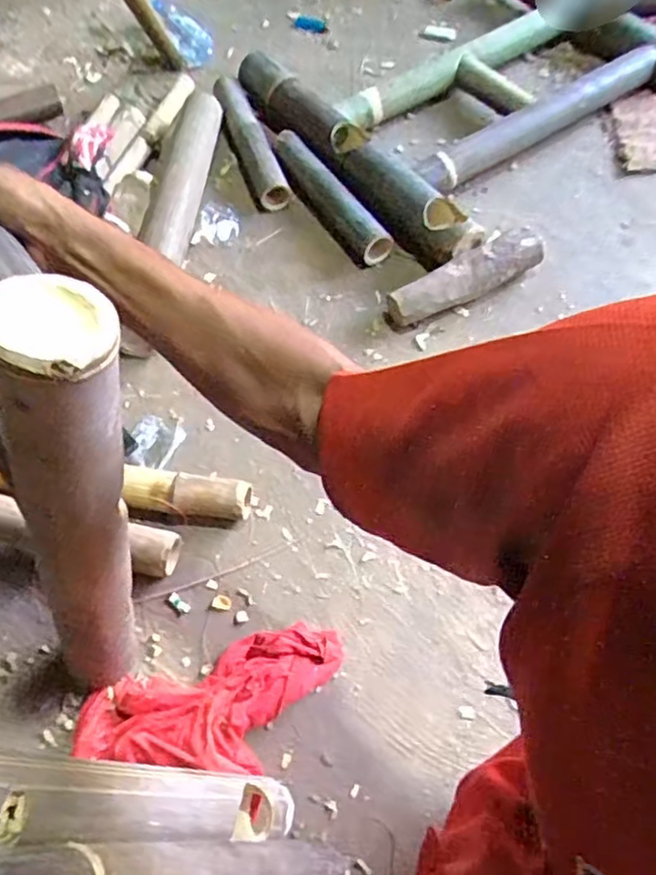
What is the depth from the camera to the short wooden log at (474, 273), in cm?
99.7
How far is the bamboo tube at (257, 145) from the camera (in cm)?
120.9
